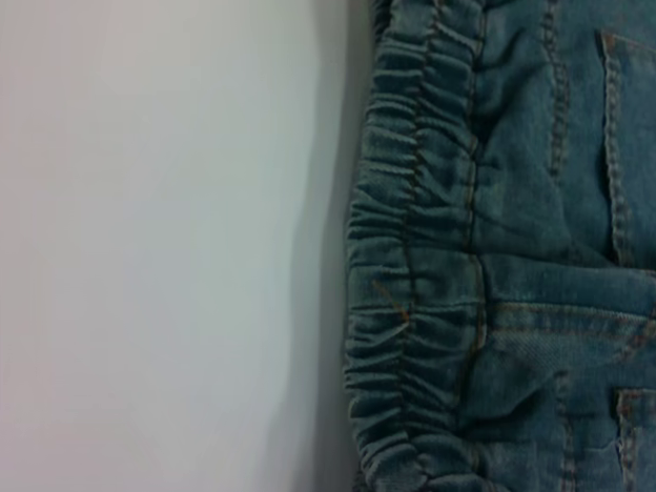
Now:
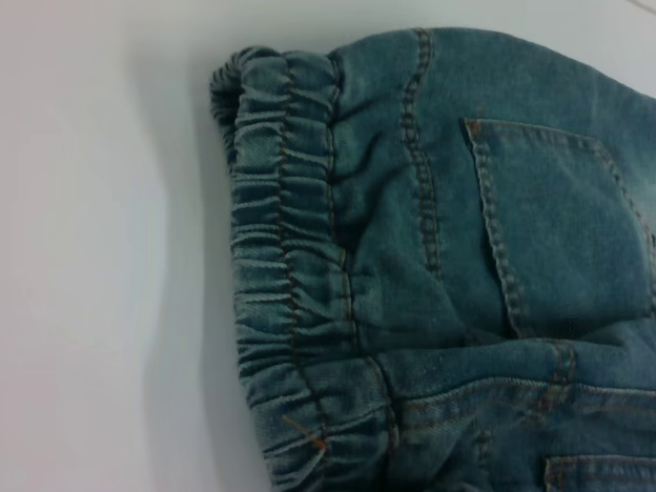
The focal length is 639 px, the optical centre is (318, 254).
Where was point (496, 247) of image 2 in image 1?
[612, 166]
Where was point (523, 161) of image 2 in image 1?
[648, 86]
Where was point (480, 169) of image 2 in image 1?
[609, 85]
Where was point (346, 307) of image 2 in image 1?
[467, 195]
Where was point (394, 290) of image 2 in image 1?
[516, 187]
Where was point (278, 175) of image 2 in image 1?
[425, 48]
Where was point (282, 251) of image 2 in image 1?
[414, 127]
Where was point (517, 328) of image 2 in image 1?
[619, 249]
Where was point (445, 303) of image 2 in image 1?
[559, 210]
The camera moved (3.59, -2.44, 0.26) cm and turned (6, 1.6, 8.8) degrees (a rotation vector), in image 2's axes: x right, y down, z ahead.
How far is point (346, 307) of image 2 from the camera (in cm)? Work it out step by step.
Same point in image 1: (467, 195)
Lens distortion: small
Without the rotation = (467, 195) rotated by (-6, -1.6, -8.8) degrees = (442, 242)
Disparity in x = 442 - 346 = 96 px
Pixels from centre = 442 - 318 = 124 px
Depth = (focal length × move right - pixels from centre × move ahead) / disparity = (639 × 3.59 - 124 × 0.26) / 96 = (2294.01 - 32.24) / 96 = 2261.77 / 96 = 23.6 cm
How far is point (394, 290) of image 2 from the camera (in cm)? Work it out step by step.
Same point in image 1: (516, 187)
Lens distortion: small
Without the rotation = (516, 187) rotated by (-6, -1.6, -8.8) degrees = (488, 227)
Disparity in x = 488 - 394 = 94 px
Pixels from centre = 488 - 318 = 170 px
Depth = (focal length × move right - pixels from centre × move ahead) / disparity = (639 × 3.59 - 170 × 0.26) / 94 = (2294.01 - 44.2) / 94 = 2249.81 / 94 = 23.9 cm
